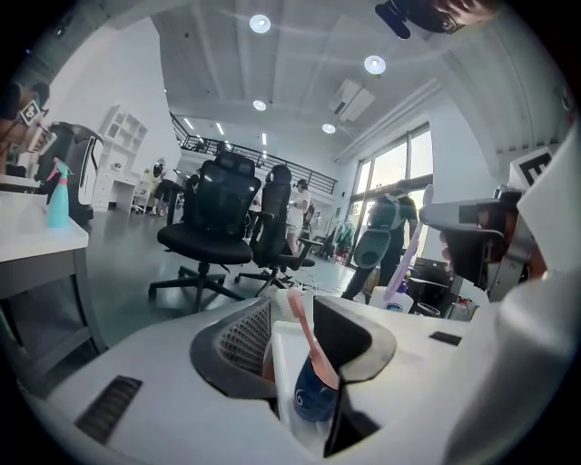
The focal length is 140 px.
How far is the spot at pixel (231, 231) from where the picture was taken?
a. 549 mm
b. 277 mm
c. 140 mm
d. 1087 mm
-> d. 1087 mm
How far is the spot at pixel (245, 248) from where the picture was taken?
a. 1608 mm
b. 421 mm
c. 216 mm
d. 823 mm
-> d. 823 mm
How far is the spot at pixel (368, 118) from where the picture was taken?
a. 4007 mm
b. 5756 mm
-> a. 4007 mm
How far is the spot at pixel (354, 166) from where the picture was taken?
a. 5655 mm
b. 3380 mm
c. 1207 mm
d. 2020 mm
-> a. 5655 mm
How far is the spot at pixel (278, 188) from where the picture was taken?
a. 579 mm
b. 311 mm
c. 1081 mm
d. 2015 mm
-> c. 1081 mm
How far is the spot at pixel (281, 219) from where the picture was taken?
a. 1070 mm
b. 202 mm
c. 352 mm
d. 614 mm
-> a. 1070 mm
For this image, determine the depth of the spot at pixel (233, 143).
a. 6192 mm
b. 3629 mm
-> a. 6192 mm
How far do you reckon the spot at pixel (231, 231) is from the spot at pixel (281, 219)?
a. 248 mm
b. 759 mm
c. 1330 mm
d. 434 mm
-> d. 434 mm
